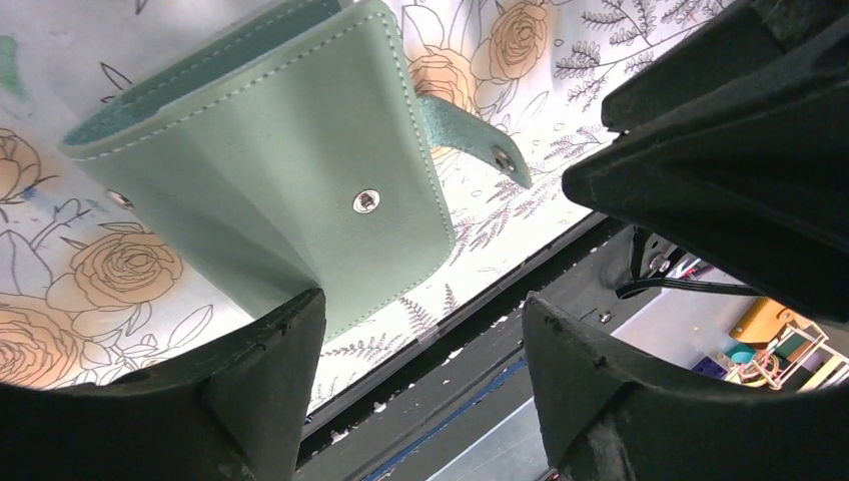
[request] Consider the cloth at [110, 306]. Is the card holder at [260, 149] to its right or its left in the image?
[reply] Right.
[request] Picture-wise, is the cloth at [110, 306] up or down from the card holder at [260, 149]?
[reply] Down.
